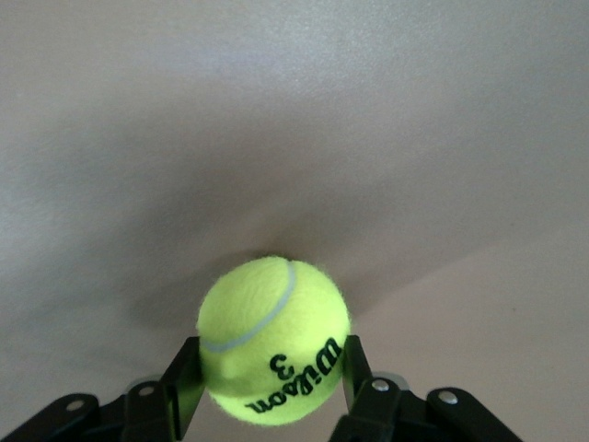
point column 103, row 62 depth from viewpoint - 142mm.
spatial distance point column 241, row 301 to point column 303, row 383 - 37mm.
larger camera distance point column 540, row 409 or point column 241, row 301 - Point column 540, row 409.
